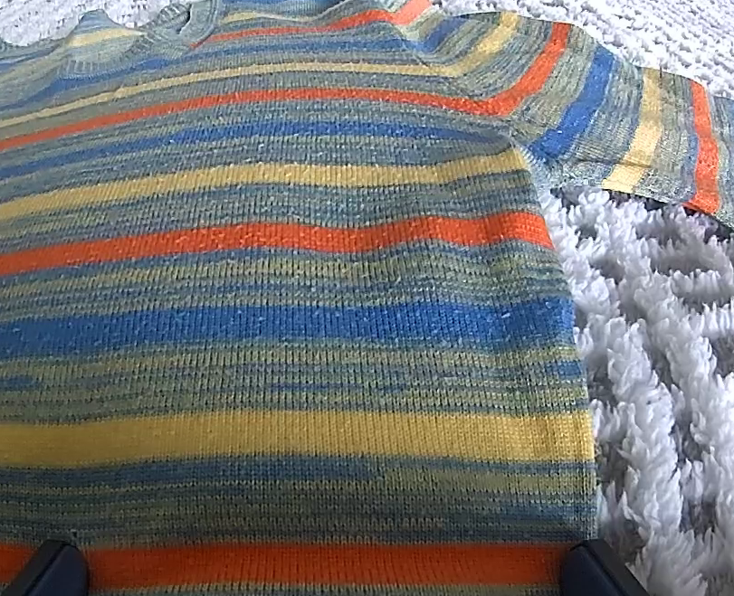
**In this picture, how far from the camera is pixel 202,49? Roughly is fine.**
25 centimetres

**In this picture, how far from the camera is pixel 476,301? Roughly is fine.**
13 centimetres

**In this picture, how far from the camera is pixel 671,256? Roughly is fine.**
16 centimetres

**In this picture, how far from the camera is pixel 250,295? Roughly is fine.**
13 centimetres

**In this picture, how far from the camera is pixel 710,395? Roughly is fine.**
11 centimetres

